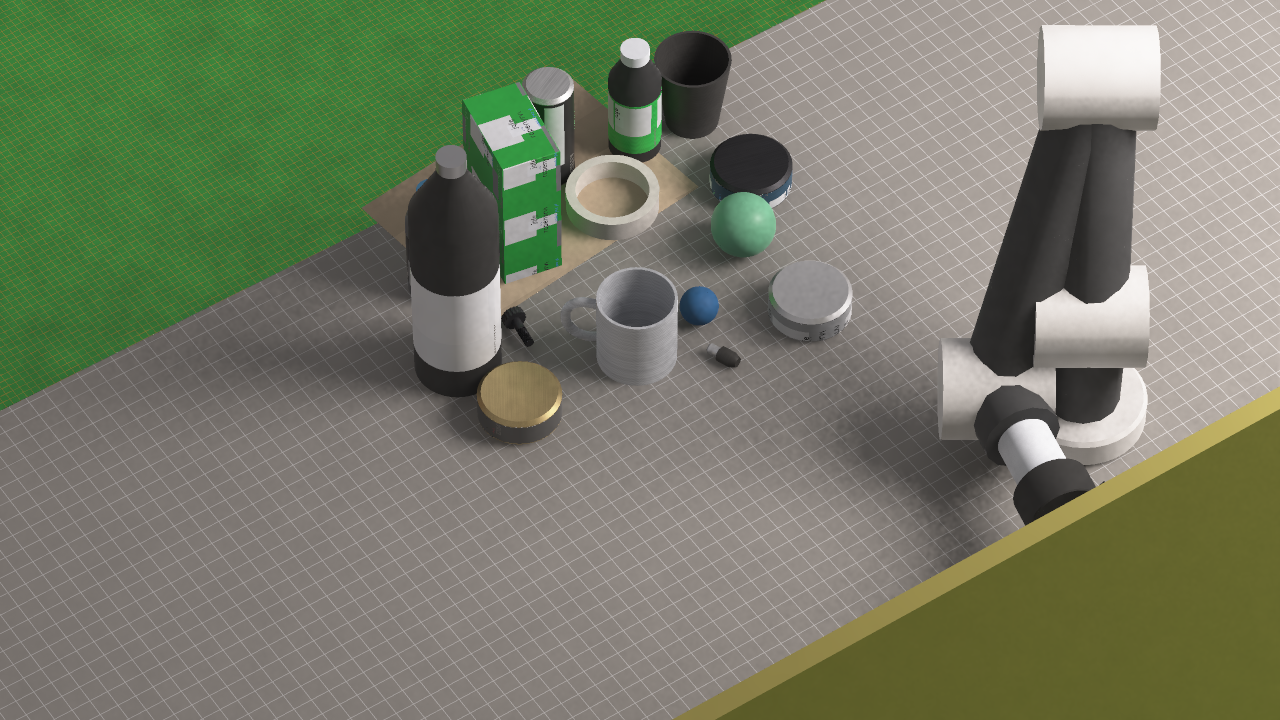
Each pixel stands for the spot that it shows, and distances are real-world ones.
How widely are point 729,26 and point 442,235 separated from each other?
1593mm

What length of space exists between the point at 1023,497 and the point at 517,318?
58.5cm

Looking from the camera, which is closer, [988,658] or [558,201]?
[988,658]

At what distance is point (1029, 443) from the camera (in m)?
5.293

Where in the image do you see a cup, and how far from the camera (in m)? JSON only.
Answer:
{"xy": [693, 81], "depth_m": 5.717}

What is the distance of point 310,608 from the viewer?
5308 mm

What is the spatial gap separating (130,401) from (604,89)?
1422mm

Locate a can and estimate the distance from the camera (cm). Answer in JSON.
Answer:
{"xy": [751, 168], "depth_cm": 562.8}

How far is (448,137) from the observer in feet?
22.019

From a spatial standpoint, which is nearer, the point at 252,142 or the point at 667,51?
the point at 667,51

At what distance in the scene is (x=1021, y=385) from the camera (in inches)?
209.92

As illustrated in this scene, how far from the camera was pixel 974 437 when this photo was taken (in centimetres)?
536.6

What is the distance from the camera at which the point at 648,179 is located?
18.480 ft

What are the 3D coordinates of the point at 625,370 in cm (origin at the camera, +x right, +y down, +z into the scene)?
(-1.4, 1.0, 547.2)

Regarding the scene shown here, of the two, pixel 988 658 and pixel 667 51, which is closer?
pixel 988 658

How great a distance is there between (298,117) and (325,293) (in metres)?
1.194

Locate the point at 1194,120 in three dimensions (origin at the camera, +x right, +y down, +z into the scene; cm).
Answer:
(57.9, -25.0, 572.1)

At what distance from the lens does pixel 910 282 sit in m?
5.577

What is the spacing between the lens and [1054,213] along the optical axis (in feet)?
17.261
